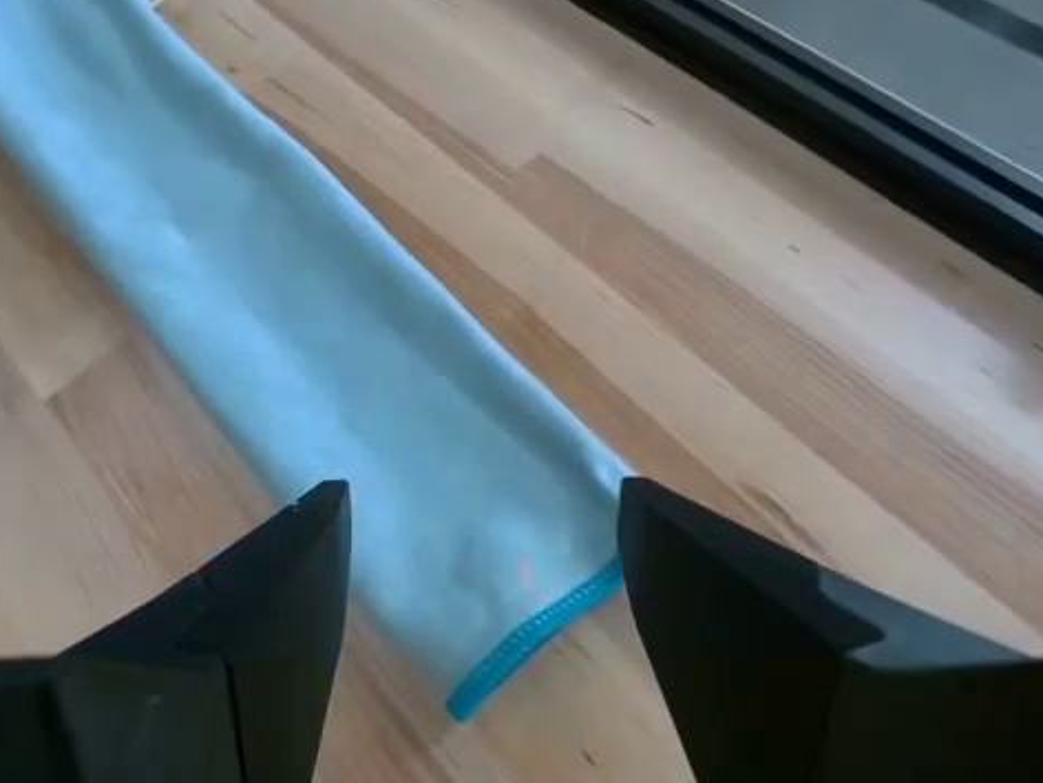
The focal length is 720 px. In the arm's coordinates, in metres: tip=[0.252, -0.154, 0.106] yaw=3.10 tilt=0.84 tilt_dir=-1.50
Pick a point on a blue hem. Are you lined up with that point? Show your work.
Blue hem: at (595, 591)
Going straight down, the gripper lands at: (506, 630)
Gap right in the picture ≈ 0.027 m
Gap up in the picture ≈ 0.011 m
Picture right, in the arm's axes = (cos(yaw), sin(yaw)) = (cos(3.10), sin(3.10)) = (-0.999, 0.042)
Picture up, in the arm's axes = (-sin(yaw), cos(yaw)) = (-0.042, -0.999)
Move = gap right · picture right + gap up · picture up = 0.027 · (-0.999, 0.042) + 0.011 · (-0.042, -0.999) = (-0.027, -0.010) m
New position = tip + move = (0.252, -0.154) + (-0.027, -0.010) = (0.225, -0.164) m
Distance to move = √((-0.027)² + (-0.010)²) = 0.029 m
Lined up (within 0.02 m)? 0.029 ≥ 0.02, so no
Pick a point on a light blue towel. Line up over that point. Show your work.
Light blue towel: at (350, 374)
Going straight down, the gripper lands at: (506, 630)
Gap right in the picture ≈ -0.052 m
Gap up in the picture ≈ 0.088 m
Picture right, in the arm's axes = (cos(yaw), sin(yaw)) = (cos(3.10), sin(3.10)) = (-0.999, 0.042)
Picture up, in the arm's axes = (-sin(yaw), cos(yaw)) = (-0.042, -0.999)
Move = gap right · picture right + gap up · picture up = -0.052 · (-0.999, 0.042) + 0.088 · (-0.042, -0.999) = (0.048, -0.090) m
New position = tip + move = (0.252, -0.154) + (0.048, -0.090) = (0.300, -0.244) m
Distance to move = √(0.048² + (-0.090)²) = 0.102 m
Already lined up (within 0.02 m)? 0.102 ≥ 0.02, so no
